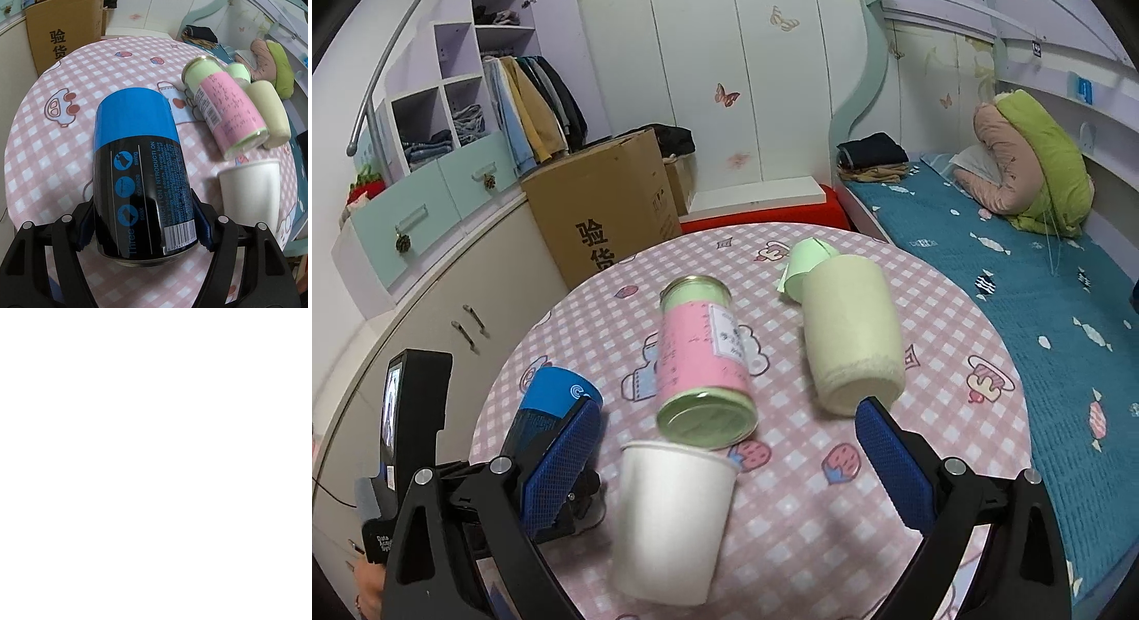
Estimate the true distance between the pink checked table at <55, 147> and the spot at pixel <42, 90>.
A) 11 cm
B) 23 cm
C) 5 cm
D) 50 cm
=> A)
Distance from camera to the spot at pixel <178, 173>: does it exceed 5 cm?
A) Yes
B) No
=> A)
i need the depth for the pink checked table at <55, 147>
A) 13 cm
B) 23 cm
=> A)
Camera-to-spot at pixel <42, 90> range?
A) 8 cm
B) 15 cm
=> B)
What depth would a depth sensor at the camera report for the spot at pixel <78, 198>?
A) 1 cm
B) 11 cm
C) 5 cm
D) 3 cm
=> B)
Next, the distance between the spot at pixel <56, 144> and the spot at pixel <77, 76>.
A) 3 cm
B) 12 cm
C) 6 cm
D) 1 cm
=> B)
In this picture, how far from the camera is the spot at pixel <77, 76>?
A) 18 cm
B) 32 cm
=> A)
